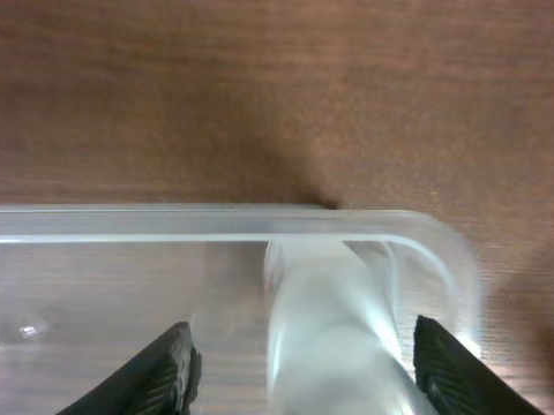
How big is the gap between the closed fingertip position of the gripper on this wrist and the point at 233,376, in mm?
113

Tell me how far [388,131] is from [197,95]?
9.1 centimetres

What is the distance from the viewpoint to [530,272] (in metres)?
0.190

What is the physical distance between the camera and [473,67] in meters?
0.175

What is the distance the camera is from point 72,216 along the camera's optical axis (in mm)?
178

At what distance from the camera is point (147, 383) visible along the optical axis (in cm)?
6.7

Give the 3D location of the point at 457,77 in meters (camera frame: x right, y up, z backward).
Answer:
(0.087, 0.062, -0.175)

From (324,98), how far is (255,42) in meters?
0.040

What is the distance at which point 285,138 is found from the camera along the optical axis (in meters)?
0.176

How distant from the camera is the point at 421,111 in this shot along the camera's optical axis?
0.177 m

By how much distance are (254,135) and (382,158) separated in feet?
0.204

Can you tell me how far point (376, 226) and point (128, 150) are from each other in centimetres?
12.3

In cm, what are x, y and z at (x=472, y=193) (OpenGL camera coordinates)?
(9.8, 0.7, -18.3)

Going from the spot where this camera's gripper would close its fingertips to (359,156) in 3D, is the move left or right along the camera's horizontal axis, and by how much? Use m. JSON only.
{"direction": "right", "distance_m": 0.037}

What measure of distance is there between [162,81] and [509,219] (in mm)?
182

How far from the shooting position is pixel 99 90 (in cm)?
17.0

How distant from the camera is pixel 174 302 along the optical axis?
185mm

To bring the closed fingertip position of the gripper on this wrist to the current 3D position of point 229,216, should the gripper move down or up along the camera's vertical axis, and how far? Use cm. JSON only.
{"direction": "up", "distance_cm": 3.0}

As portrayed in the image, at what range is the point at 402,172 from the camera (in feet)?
0.592

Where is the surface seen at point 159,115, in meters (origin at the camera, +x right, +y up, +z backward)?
(-0.053, 0.042, -0.172)

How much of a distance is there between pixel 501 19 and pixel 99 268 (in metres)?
0.225

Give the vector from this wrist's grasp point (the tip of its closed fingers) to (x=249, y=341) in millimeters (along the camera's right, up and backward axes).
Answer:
(-16, -33, -94)
